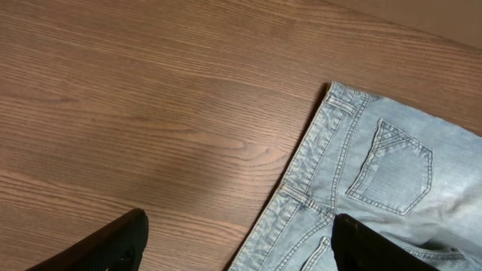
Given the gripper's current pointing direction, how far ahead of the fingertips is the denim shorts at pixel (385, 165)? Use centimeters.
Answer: approx. 26 centimeters
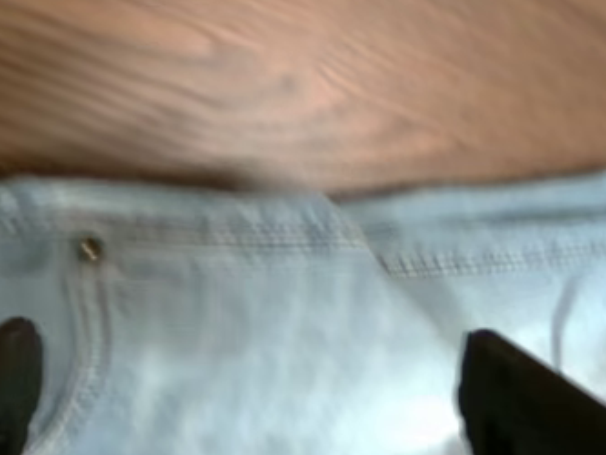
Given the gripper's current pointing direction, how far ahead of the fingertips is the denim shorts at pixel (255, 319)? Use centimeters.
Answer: approx. 13 centimeters
